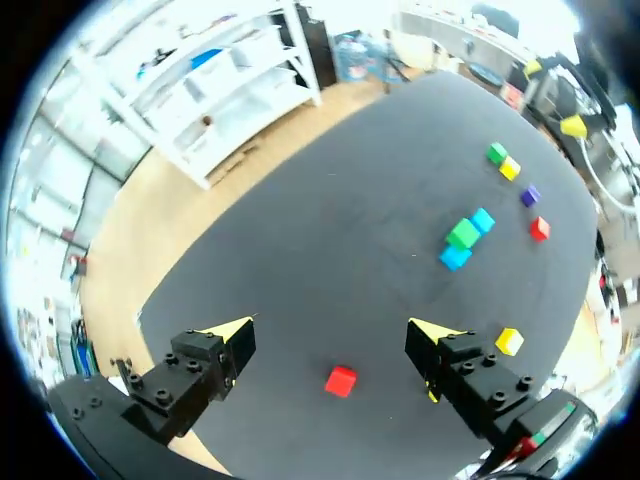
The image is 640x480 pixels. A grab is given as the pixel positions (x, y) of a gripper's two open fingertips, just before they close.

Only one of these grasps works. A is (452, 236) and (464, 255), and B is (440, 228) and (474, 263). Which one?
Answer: B

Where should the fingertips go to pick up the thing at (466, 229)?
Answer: [[445, 226], [470, 266]]

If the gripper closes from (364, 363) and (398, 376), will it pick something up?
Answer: No

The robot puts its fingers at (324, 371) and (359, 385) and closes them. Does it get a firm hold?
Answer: Yes

